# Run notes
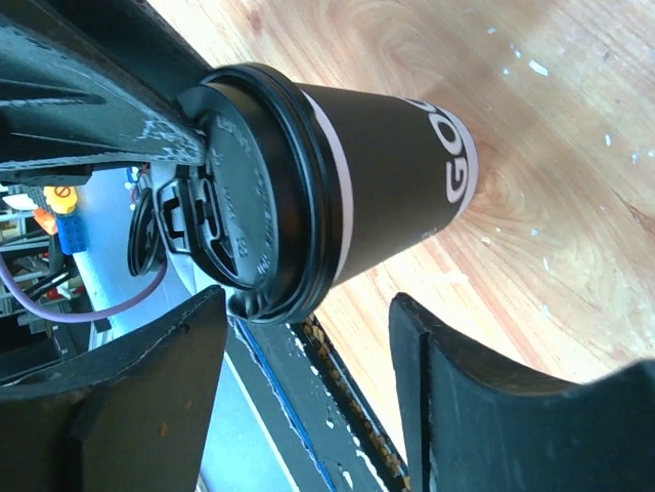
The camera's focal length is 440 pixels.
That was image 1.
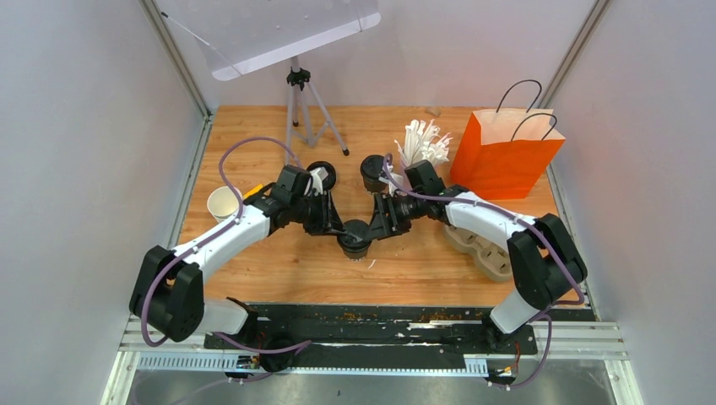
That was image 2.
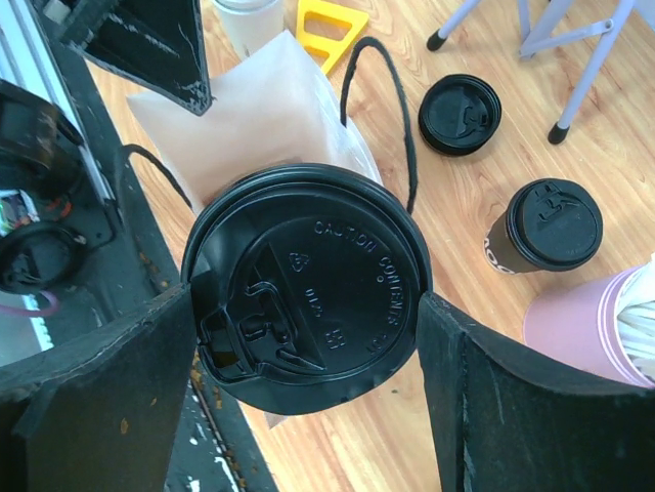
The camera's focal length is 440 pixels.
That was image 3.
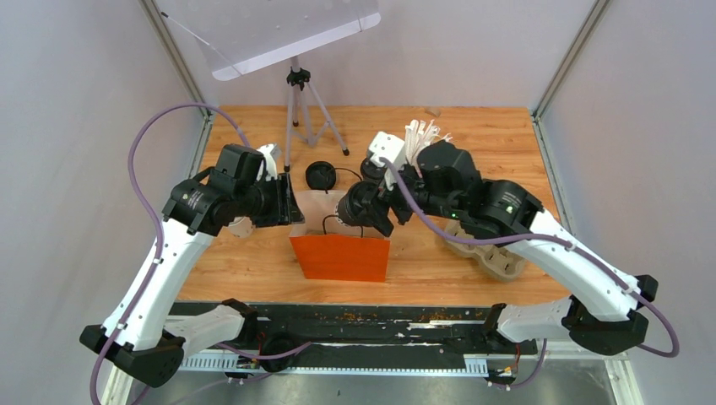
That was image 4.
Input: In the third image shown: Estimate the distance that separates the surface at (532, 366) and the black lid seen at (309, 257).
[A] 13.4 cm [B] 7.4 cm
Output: [B] 7.4 cm
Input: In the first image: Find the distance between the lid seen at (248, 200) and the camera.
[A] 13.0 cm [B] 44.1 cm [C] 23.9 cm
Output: [A] 13.0 cm
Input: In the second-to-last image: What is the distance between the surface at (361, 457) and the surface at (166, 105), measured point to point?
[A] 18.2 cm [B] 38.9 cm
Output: [B] 38.9 cm
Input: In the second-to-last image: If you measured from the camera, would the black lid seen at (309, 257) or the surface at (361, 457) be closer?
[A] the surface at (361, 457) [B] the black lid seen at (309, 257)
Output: [B] the black lid seen at (309, 257)
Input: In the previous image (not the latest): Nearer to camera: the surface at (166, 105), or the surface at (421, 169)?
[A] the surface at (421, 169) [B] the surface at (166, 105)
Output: [B] the surface at (166, 105)
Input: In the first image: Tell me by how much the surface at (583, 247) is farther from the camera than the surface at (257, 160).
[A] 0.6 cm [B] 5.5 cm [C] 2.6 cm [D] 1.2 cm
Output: [B] 5.5 cm
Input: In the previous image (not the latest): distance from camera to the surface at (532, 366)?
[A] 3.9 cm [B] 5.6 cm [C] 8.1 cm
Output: [C] 8.1 cm
